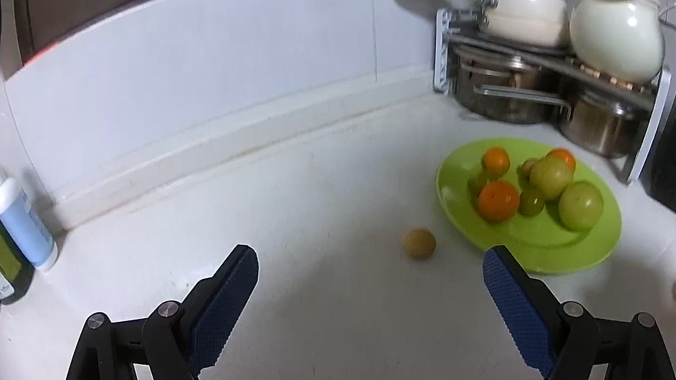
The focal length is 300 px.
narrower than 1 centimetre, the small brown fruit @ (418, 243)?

no

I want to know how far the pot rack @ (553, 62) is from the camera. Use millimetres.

339 millimetres from the camera.

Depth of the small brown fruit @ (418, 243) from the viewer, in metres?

0.238 metres or so.

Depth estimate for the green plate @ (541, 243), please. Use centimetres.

The depth is 24.0 centimetres.

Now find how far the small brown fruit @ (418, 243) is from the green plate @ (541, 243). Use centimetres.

It's about 12.2 centimetres.

